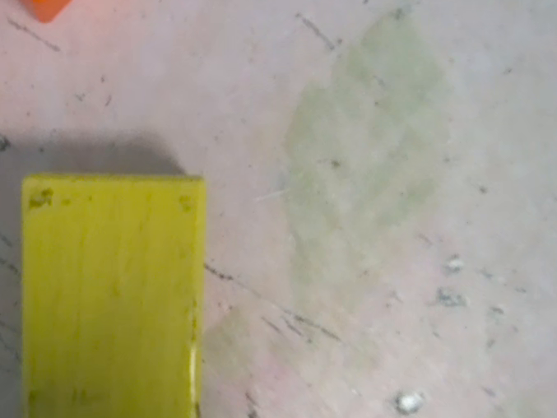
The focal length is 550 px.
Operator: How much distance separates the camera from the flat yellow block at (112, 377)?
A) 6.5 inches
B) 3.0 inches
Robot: B
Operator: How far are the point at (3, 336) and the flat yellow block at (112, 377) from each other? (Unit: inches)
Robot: 1.0 inches
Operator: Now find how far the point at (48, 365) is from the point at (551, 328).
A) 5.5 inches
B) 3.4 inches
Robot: B
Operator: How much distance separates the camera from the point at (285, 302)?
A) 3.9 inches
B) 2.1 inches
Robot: A
